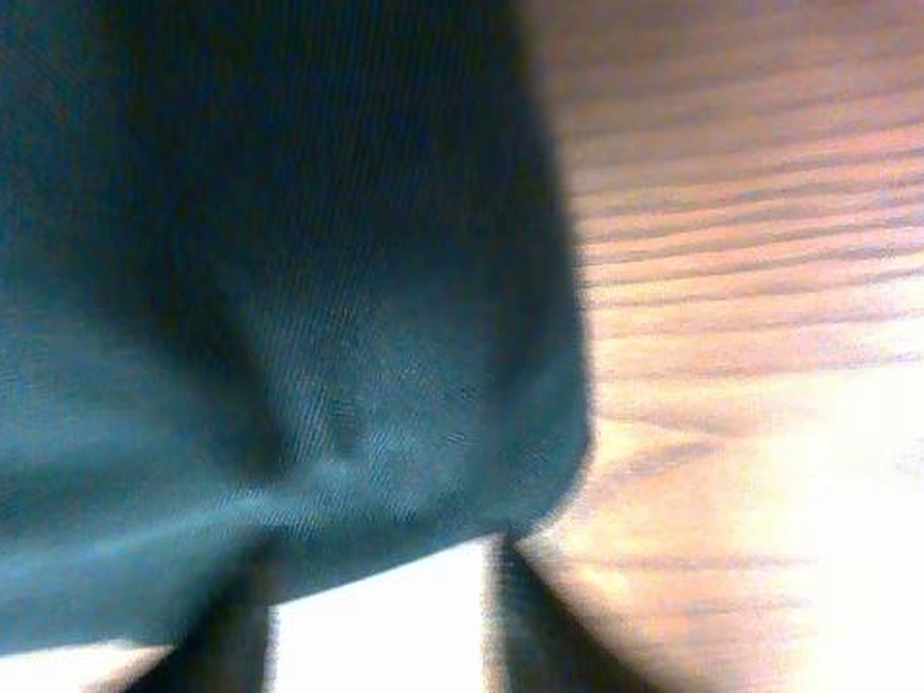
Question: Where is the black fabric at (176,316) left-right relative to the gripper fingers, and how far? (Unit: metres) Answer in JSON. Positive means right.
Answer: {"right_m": -0.040}

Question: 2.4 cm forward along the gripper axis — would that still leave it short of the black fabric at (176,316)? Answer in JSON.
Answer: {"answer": true}

